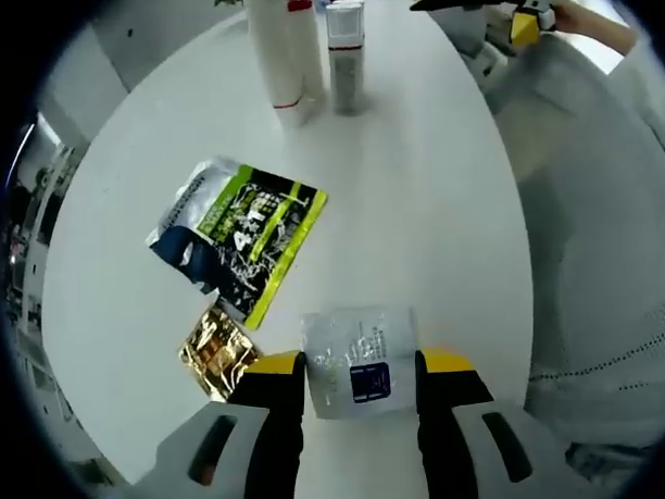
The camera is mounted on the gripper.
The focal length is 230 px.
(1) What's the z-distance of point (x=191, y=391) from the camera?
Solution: 13.8 centimeters
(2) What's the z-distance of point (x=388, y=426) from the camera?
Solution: 12.0 centimeters
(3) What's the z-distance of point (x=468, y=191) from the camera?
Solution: 17.0 centimeters
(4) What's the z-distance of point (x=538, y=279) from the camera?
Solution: 13.8 centimeters
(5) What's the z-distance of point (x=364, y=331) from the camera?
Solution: 12.4 centimeters
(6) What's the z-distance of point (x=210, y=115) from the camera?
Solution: 24.8 centimeters
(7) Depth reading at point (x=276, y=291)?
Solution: 15.9 centimeters
